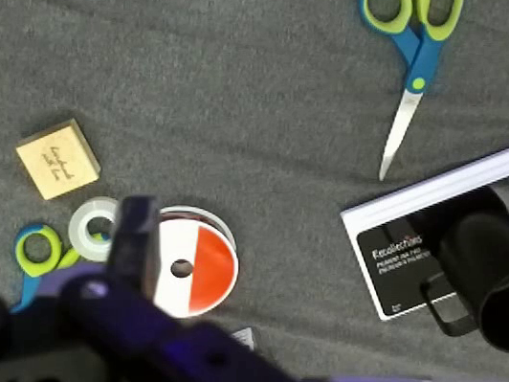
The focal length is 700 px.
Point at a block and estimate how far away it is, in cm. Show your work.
Pixel: (55, 152)
Endpoints: (30, 175), (89, 145)
Apparent size = sqrt((89 - 30)^2 + (175 - 145)^2) = 66 px
True size ≈ 5.4 cm
Depth = focal length * true size / apparent size = 700 * 5.4 / 66 = 57.3 cm
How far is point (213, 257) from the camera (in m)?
0.61
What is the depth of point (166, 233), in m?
0.60
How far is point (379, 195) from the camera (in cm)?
62.5
